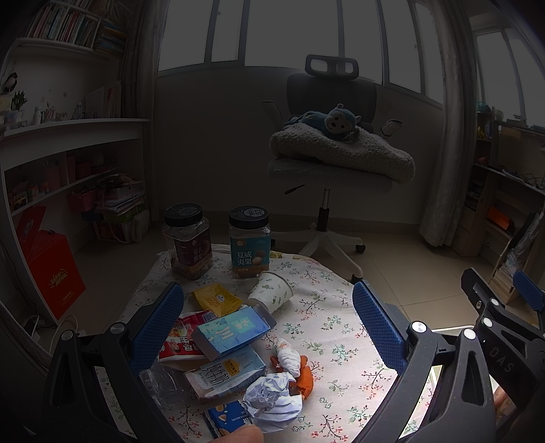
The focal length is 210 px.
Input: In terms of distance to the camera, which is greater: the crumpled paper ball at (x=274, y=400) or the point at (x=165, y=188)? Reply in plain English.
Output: I'd go with the point at (x=165, y=188).
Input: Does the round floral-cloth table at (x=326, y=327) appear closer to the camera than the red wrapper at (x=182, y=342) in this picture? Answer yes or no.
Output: No.
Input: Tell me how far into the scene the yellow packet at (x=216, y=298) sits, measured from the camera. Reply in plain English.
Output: Approximately 42.0 cm.
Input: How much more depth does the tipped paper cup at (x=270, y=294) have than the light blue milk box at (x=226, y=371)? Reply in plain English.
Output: The tipped paper cup at (x=270, y=294) is farther by 14.1 cm.
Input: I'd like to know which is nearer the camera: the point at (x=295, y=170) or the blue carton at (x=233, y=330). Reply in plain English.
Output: The blue carton at (x=233, y=330) is the nearer one.
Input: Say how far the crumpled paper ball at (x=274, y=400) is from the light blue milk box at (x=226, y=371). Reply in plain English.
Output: I'd say 9.7 cm.
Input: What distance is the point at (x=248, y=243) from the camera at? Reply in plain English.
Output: About 47.2 cm.
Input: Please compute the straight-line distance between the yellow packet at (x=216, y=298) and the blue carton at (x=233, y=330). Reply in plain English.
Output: Approximately 14.7 cm.
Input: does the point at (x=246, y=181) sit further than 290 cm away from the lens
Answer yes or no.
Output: No.
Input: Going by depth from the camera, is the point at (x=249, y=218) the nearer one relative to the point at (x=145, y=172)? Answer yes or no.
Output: Yes.
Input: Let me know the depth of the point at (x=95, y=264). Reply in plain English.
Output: Somewhere near 87.4 cm.
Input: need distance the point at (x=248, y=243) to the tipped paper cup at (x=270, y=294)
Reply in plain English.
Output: Somewhere around 13.2 cm.
